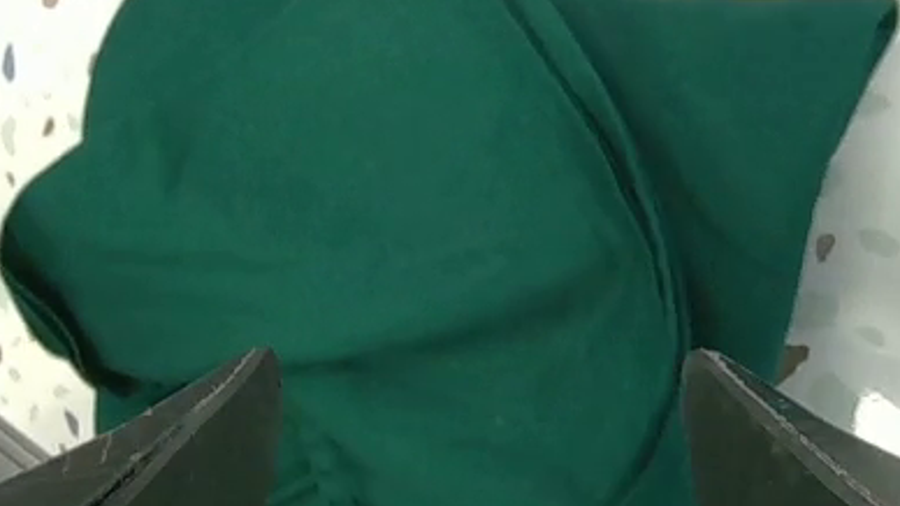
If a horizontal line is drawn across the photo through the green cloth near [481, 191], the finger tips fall below it.
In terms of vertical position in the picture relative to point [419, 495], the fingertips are further up.
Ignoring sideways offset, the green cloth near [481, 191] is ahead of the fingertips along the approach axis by 8.6 cm.
